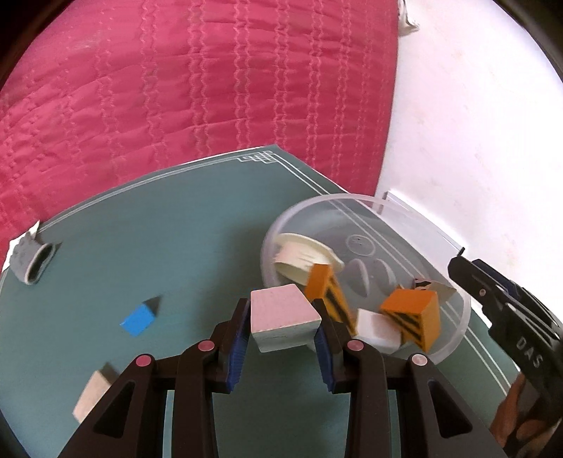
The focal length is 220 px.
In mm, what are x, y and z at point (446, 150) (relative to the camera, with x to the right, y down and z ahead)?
(556, -330, 528)

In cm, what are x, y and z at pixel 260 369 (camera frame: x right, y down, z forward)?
(-1.7, 9.4, 14.9)

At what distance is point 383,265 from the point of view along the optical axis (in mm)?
227

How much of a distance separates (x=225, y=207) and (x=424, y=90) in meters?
0.773

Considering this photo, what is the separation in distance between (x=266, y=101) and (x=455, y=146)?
61.5 centimetres

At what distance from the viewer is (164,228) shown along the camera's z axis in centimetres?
26.3

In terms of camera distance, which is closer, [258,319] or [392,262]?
[258,319]

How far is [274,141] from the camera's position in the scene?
513 mm

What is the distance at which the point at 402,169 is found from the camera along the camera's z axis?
2.378 ft

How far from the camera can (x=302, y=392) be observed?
0.136 metres

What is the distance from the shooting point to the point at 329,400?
0.430 feet

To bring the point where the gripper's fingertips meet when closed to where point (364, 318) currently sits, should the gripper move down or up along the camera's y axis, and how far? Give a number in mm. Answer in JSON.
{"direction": "down", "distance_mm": 21}

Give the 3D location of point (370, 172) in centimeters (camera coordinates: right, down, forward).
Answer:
(34.3, -29.6, 76.7)

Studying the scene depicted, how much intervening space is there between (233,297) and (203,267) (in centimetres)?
5.3

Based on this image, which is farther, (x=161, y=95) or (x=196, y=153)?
(x=196, y=153)

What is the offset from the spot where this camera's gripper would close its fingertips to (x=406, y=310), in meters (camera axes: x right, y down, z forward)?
(0.089, 0.010, 0.002)

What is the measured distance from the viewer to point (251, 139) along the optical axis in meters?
0.481

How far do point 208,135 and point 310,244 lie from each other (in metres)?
0.404

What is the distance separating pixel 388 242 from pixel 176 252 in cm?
26.6

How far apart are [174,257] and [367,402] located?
0.236 meters

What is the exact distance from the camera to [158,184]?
349 millimetres

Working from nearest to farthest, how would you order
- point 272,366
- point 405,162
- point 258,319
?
point 258,319 < point 272,366 < point 405,162

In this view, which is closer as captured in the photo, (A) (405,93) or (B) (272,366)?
(B) (272,366)

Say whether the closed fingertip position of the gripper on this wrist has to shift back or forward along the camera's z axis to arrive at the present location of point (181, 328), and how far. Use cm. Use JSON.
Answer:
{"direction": "forward", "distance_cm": 3.7}

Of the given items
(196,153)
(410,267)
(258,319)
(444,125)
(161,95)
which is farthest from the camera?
(444,125)

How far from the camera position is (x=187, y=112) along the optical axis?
36.3 centimetres

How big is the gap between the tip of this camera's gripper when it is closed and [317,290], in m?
0.024
